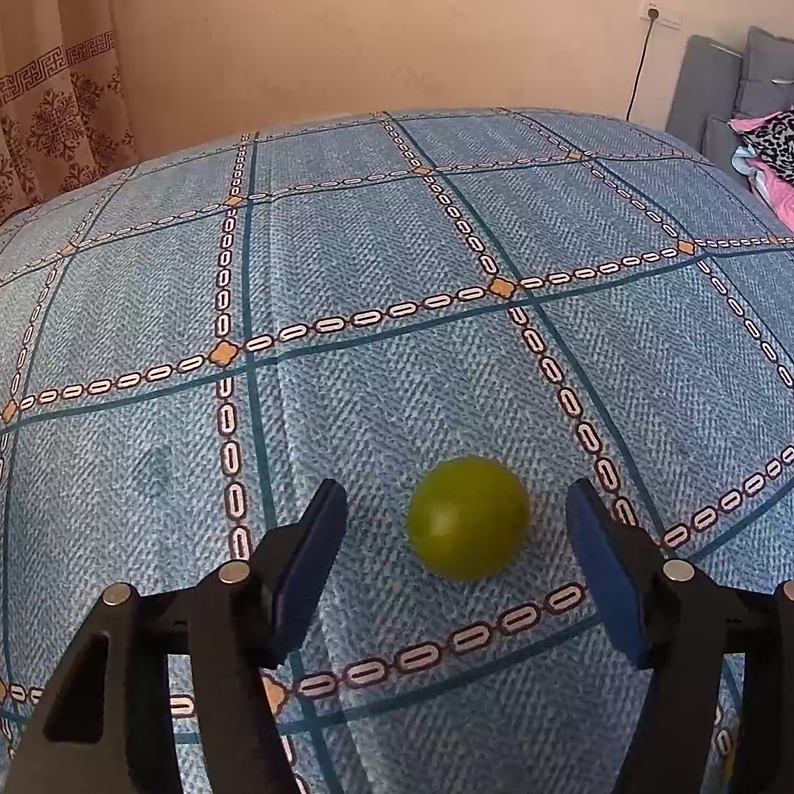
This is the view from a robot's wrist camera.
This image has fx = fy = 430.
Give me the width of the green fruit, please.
1.3 in.
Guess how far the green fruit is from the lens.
4.1 in.
